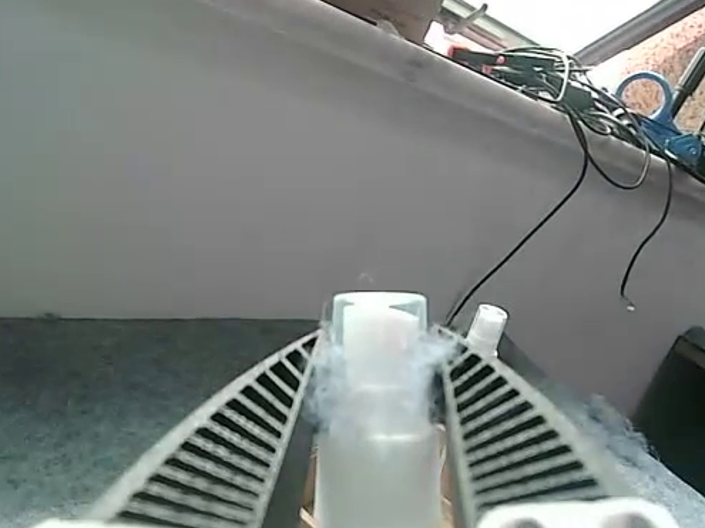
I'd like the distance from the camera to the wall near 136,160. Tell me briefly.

Roughly 439 mm.

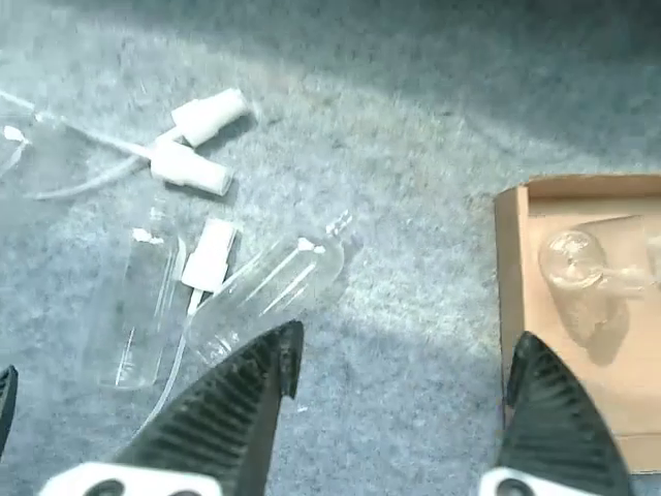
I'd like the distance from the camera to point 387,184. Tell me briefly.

Roughly 285 mm.

